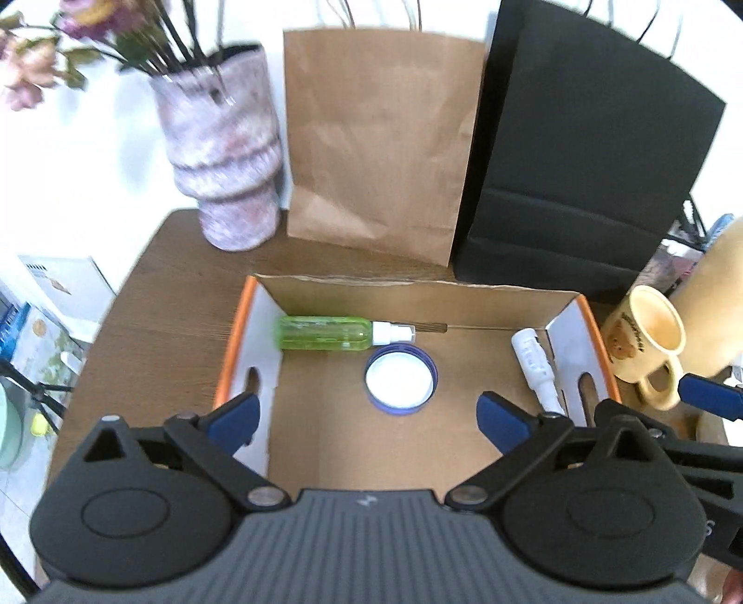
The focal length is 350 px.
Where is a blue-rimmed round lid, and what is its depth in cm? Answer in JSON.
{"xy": [400, 380], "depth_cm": 31.5}
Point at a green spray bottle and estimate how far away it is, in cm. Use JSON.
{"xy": [325, 333], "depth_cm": 32.3}
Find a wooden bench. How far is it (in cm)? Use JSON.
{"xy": [167, 298], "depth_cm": 37.1}
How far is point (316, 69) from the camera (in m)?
0.289
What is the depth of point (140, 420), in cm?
28.0
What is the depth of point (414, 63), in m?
0.263
